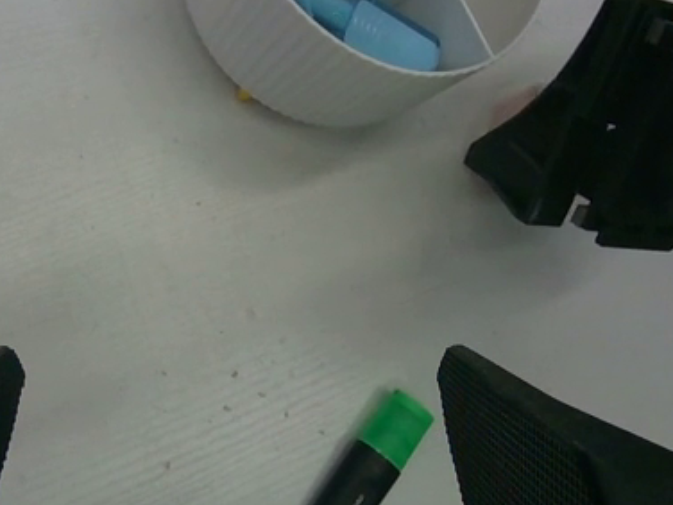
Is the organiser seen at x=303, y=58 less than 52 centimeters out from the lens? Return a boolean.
true

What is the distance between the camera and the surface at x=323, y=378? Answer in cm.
33.6 centimeters

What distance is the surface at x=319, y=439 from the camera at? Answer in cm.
33.1 centimeters

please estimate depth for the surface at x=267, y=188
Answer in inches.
13.3 inches

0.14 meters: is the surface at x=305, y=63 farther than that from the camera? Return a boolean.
true

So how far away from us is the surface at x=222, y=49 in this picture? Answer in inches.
11.4 inches

